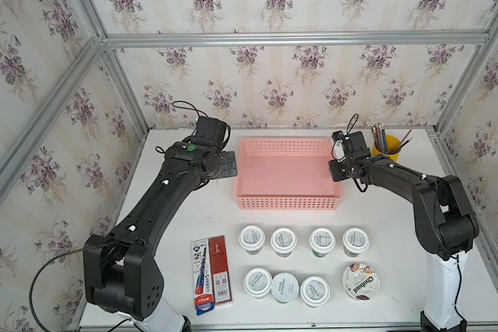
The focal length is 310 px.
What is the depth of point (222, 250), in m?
0.898
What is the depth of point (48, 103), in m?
0.738
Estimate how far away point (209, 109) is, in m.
1.196
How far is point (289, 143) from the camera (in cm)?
111.1
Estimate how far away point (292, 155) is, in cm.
114.0
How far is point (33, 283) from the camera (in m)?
0.390
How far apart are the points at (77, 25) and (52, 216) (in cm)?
52.5
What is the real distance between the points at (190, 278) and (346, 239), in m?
0.443
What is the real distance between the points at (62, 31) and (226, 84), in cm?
49.1
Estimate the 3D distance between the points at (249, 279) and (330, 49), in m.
0.755
